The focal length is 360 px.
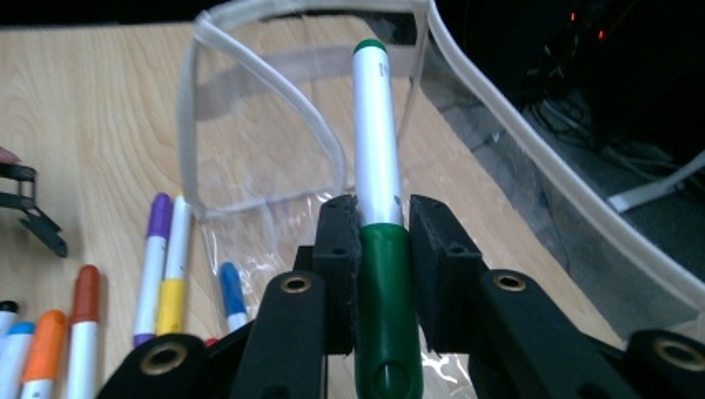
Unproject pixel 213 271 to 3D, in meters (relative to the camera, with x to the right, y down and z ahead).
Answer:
(-0.118, 0.061, 0.309)

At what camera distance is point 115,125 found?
373 millimetres

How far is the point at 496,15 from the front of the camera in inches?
56.16

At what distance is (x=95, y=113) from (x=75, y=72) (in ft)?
0.24

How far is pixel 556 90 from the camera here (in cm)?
180.4

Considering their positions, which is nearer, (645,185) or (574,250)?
(574,250)

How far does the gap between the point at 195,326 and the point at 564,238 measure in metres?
1.41

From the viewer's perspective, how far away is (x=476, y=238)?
0.39m

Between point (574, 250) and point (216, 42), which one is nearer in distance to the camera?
point (216, 42)

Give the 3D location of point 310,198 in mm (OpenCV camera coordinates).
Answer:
(-42, -2, 372)

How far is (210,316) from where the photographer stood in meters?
0.29

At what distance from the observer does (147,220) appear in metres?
0.32

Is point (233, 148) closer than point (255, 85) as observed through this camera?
No

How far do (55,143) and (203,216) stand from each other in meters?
0.17

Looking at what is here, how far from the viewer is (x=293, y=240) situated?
34.1 cm

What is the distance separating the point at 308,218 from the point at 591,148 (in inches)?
70.39

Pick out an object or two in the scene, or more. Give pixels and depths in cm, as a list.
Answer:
- dark green cap (386,298): 9.0 cm

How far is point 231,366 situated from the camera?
0.07 metres
